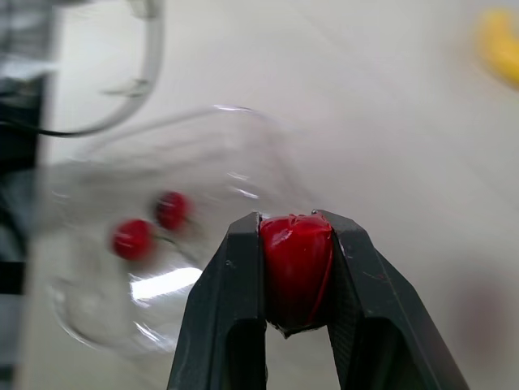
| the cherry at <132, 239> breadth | 2.9 cm |
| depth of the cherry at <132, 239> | 23.7 cm |
